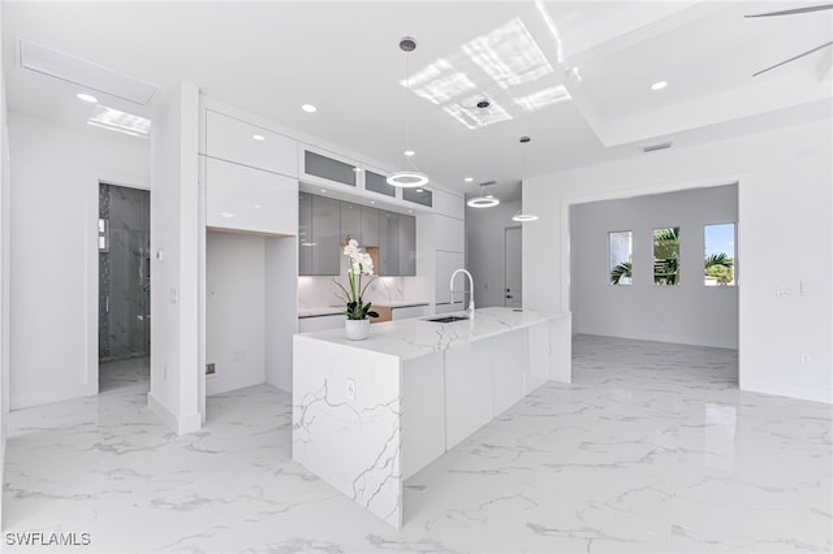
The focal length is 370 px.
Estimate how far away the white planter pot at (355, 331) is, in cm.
239.1
